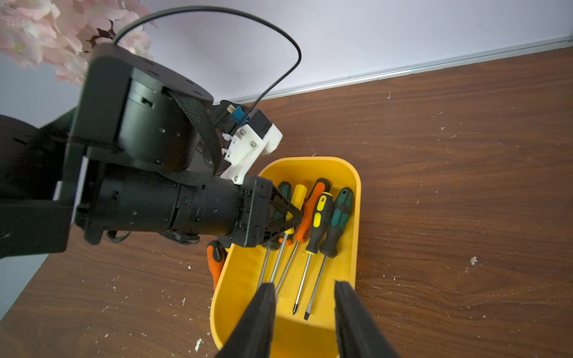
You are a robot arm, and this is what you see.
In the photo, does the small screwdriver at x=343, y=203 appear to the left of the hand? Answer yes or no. no
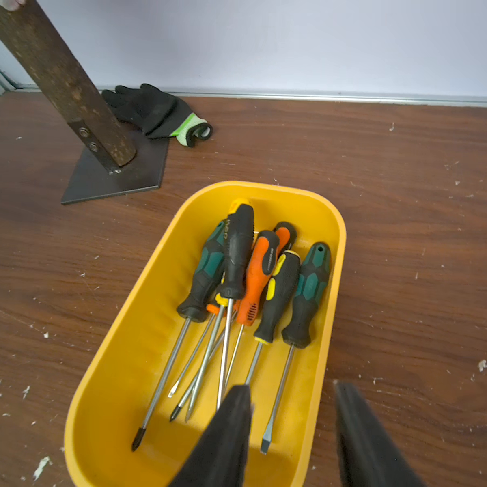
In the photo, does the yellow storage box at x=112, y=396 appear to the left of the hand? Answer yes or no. yes
